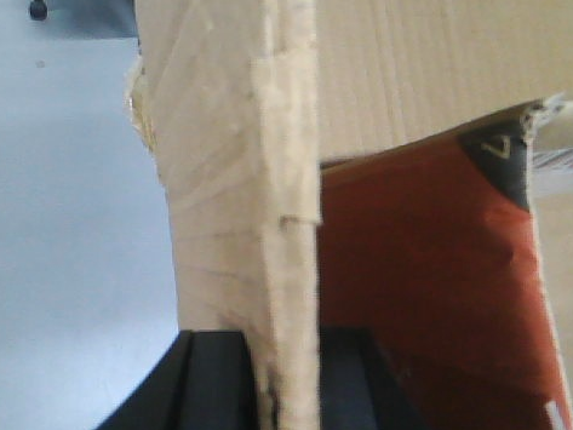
Ranking pixel (496,101) and pixel (311,38) by depth, the farther comes out as pixel (496,101).
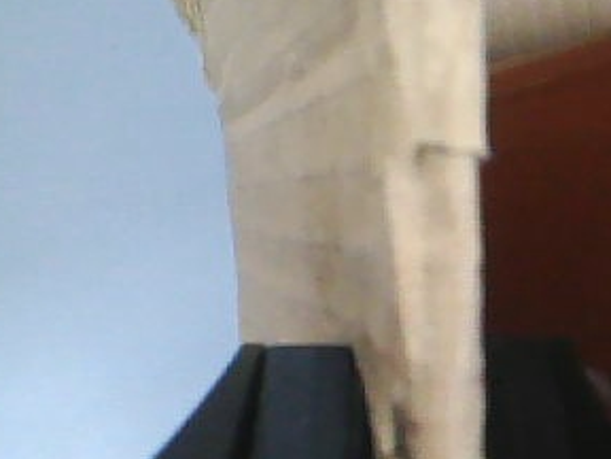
Ranking pixel (230,421) and pixel (575,185) by depth, the farther comes out as pixel (575,185).
